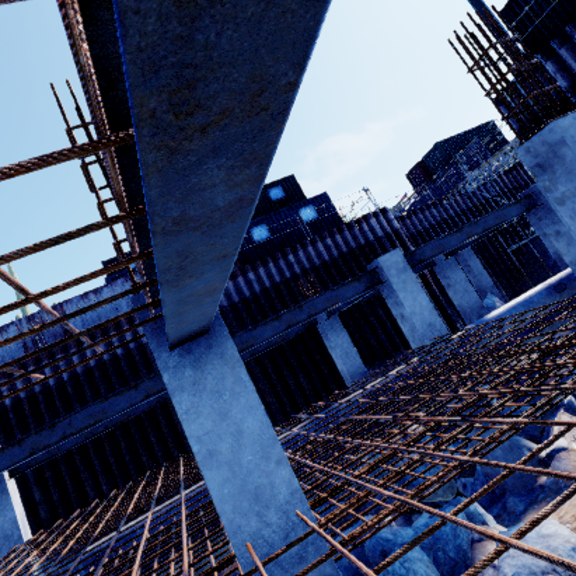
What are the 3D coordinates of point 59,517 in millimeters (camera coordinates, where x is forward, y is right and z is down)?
(15673, -7675, 7558)

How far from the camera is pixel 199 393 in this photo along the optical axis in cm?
353

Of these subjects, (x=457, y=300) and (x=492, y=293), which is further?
(x=492, y=293)

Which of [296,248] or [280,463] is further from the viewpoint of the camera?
[296,248]

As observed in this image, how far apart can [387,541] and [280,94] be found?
24.2 feet

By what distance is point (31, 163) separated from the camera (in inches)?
39.4

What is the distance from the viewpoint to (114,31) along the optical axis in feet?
3.04

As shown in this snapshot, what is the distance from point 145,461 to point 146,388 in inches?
378

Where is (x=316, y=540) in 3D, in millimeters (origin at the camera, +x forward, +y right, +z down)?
(3479, 191, 1785)

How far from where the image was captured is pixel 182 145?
835 millimetres

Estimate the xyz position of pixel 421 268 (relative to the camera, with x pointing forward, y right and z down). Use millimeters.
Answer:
(16124, 4681, -794)

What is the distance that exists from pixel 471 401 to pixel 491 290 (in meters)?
19.8

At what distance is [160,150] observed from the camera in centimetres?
82

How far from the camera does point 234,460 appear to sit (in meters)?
3.48

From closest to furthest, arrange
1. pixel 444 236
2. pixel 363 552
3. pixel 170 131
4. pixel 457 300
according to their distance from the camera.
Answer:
1. pixel 170 131
2. pixel 363 552
3. pixel 444 236
4. pixel 457 300

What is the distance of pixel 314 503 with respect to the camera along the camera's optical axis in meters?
3.62

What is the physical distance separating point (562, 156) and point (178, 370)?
4888 millimetres

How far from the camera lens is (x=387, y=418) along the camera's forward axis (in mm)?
4852

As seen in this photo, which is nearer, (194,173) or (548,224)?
(194,173)

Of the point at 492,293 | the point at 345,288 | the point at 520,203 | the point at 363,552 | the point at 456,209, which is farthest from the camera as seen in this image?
the point at 456,209

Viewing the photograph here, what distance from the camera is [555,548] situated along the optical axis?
18.2 ft

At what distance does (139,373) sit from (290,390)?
5.92 metres

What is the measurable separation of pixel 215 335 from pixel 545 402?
94.7 inches
